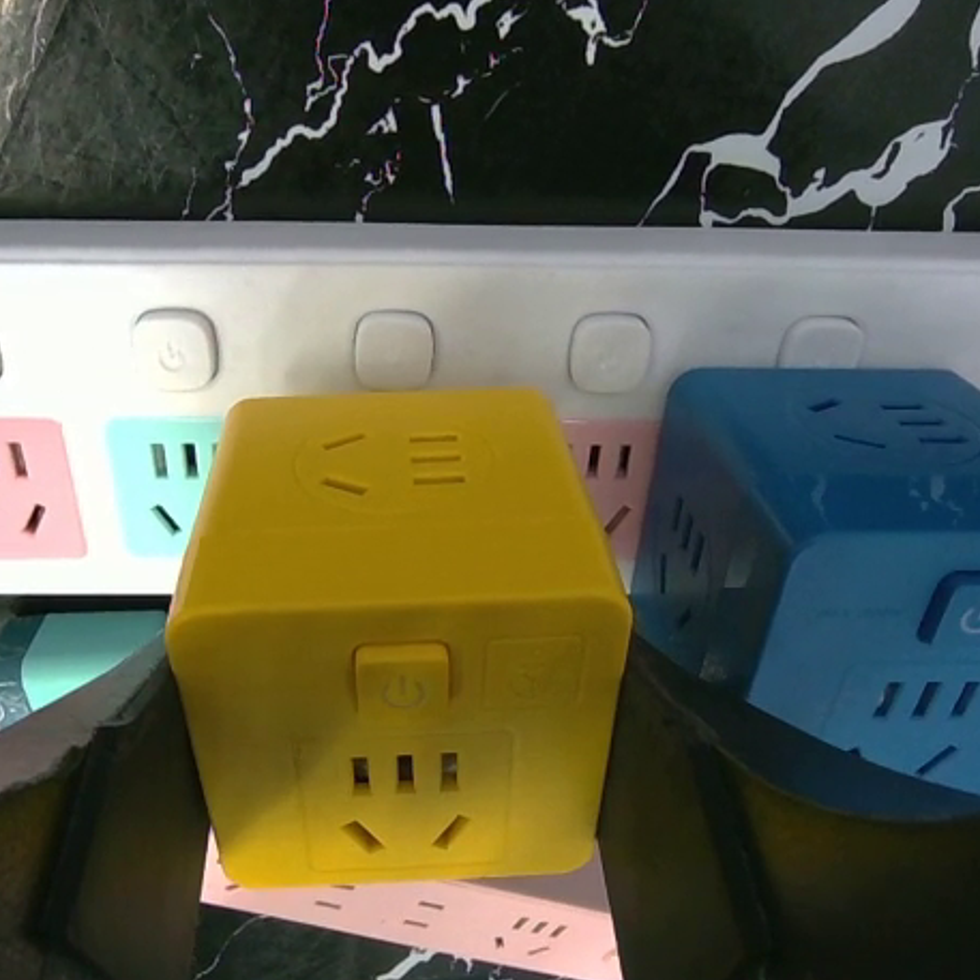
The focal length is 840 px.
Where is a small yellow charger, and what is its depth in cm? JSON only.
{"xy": [397, 629], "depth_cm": 10.7}
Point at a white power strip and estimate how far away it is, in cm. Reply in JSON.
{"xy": [78, 329], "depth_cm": 15.8}
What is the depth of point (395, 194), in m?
0.175
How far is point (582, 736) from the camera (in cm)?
11.8
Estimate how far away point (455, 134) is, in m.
0.170
